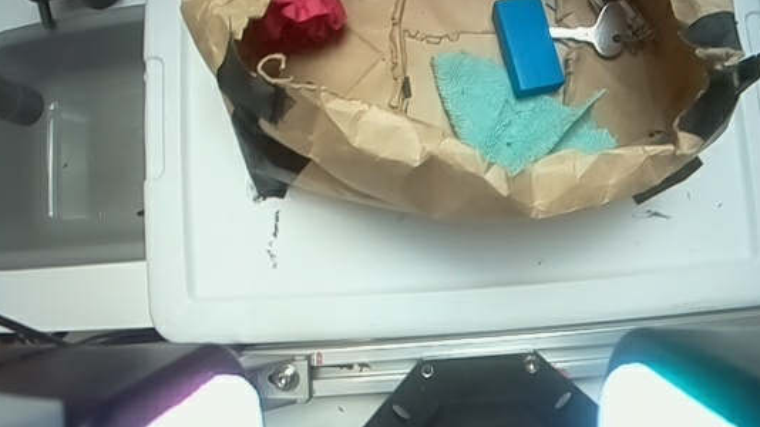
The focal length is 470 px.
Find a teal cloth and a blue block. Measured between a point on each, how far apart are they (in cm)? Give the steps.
Teal cloth: at (513, 130), depth ≈ 28.6 cm
Blue block: at (518, 16), depth ≈ 28.8 cm
Gap in the image plane ≈ 7.2 cm
Depth gap = 28.8 - 28.6 = 0.2 cm
Distance = sqrt(gap in the image plane^2 + depth gap^2) = sqrt(7.2^2 + 0.2^2) = 7.2 cm
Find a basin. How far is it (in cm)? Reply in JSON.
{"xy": [63, 178], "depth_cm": 31.4}
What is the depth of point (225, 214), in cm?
29.9
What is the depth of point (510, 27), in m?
0.287
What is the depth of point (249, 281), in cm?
29.5
